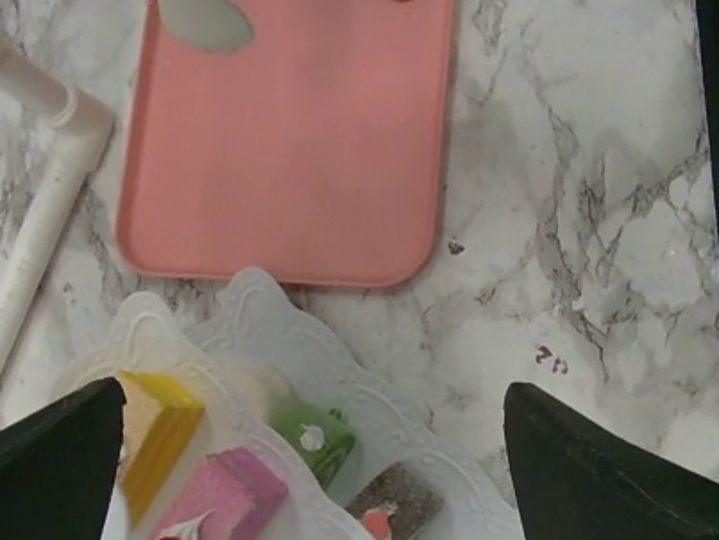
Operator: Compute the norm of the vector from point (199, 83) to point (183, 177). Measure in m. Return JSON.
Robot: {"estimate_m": 0.068}
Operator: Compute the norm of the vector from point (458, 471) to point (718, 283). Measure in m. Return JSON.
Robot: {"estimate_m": 0.169}
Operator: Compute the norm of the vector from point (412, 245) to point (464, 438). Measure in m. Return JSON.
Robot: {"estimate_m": 0.117}
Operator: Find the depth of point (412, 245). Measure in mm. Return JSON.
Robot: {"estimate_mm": 422}
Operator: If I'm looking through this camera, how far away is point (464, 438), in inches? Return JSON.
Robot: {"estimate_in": 15.5}
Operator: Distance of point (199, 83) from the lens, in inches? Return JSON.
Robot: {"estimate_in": 19.4}
